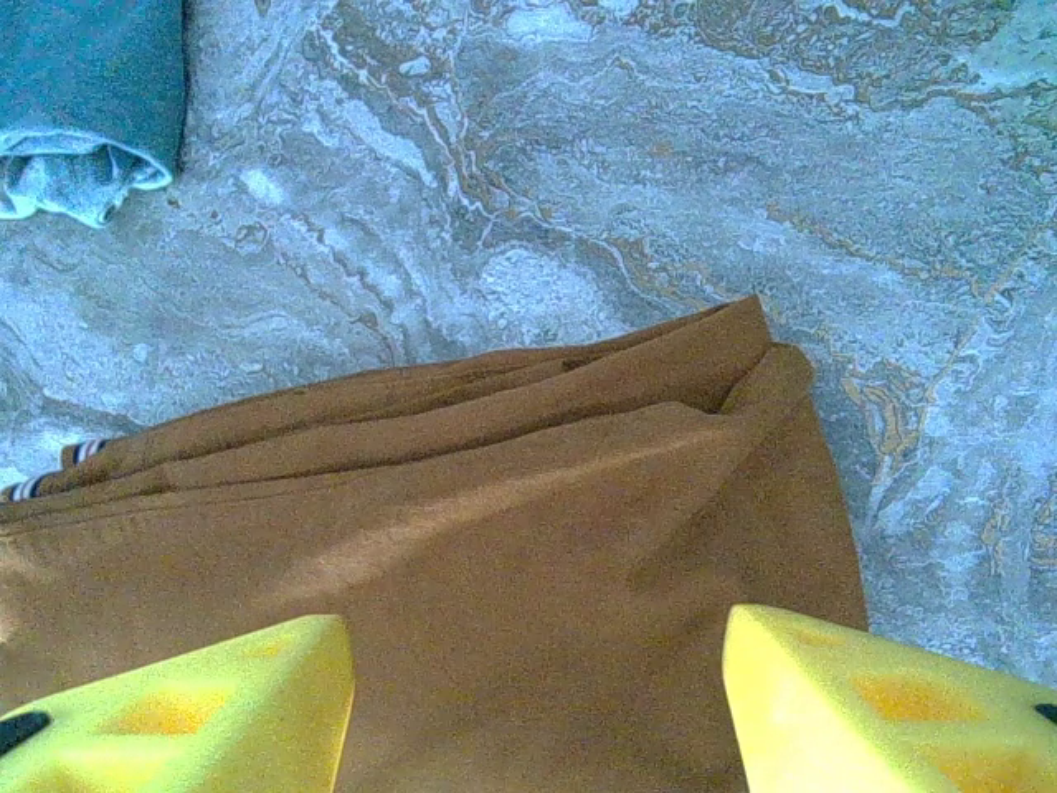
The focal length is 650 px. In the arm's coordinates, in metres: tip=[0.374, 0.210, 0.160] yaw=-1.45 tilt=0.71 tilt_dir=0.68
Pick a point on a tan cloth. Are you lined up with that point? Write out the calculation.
Tan cloth: pixel (534, 529)
Going straight down, the gripper lands at: (691, 559)
Offset right in the image ≈ -0.046 m
Offset up in the image ≈ 0.010 m
Image right, in the arm's axes = (cos(yaw), sin(yaw)) = (cos(-1.45), sin(-1.45)) = (0.121, -0.993)
Image up, in the arm's axes = (-sin(yaw), cos(yaw)) = (0.993, 0.121)
Move = offset right × image right + offset up × image up = -0.046 × (0.121, -0.993) + 0.010 × (0.993, 0.121) = (0.004, 0.047) m
New position = tip + move = (0.374, 0.210) + (0.004, 0.047) = (0.378, 0.257) m
Distance to move = √(0.004² + 0.047²) = 0.047 m
Lined up (within 0.02 m)? 0.047 ≥ 0.02, so no
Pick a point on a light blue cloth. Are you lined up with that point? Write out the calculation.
Light blue cloth: pixel (93, 98)
Going straight down, the gripper lands at: (691, 559)
Offset right in the image ≈ -0.268 m
Offset up in the image ≈ 0.215 m
Image right, in the arm's axes = (cos(yaw), sin(yaw)) = (cos(-1.45), sin(-1.45)) = (0.121, -0.993)
Image up, in the arm's axes = (-sin(yaw), cos(yaw)) = (0.993, 0.121)
Move = offset right × image right + offset up × image up = -0.268 × (0.121, -0.993) + 0.215 × (0.993, 0.121) = (0.181, 0.292) m
New position = tip + move = (0.374, 0.210) + (0.181, 0.292) = (0.555, 0.502) m
Distance to move = √(0.181² + 0.292²) = 0.344 m
Lined up (within 0.02 m)? 0.344 ≥ 0.02, so no
